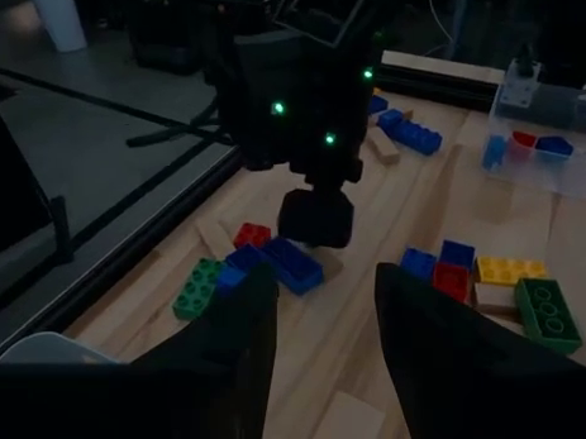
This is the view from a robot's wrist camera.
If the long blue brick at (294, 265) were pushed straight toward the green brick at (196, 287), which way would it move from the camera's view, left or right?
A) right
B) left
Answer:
B
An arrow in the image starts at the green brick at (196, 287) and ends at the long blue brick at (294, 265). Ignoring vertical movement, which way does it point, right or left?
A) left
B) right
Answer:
B
